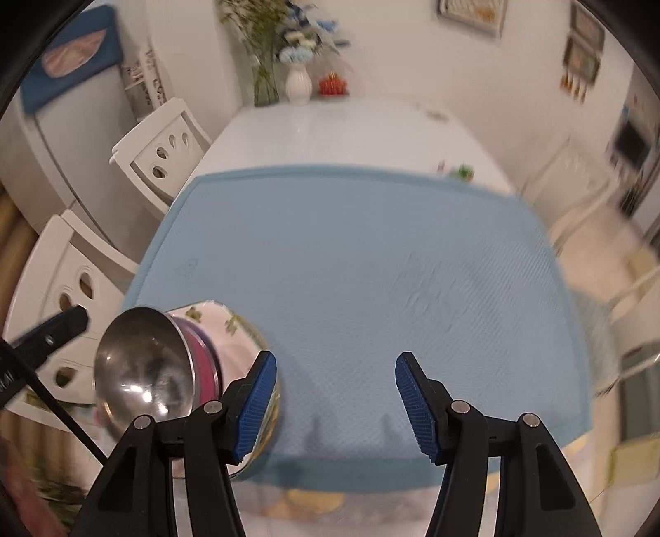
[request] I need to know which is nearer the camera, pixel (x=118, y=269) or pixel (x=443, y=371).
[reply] Pixel (x=443, y=371).
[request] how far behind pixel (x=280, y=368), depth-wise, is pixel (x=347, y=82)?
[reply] 43.8 centimetres.
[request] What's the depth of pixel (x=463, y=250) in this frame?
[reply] 34.6 centimetres.
